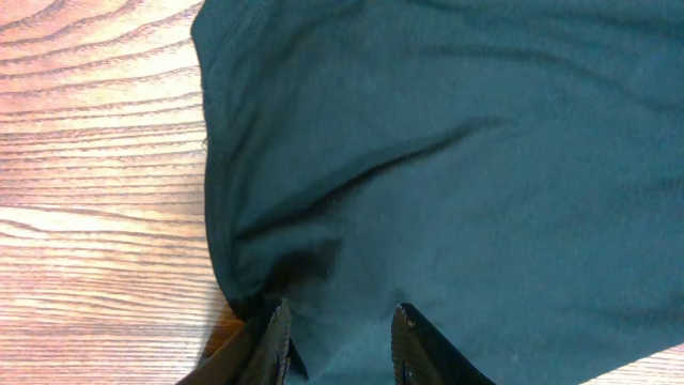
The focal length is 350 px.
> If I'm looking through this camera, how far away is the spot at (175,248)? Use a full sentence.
The picture puts the spot at (175,248) at a depth of 21 centimetres.
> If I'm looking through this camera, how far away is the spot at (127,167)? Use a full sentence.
The picture puts the spot at (127,167) at a depth of 19 centimetres.
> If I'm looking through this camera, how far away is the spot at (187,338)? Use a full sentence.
The picture puts the spot at (187,338) at a depth of 22 centimetres.
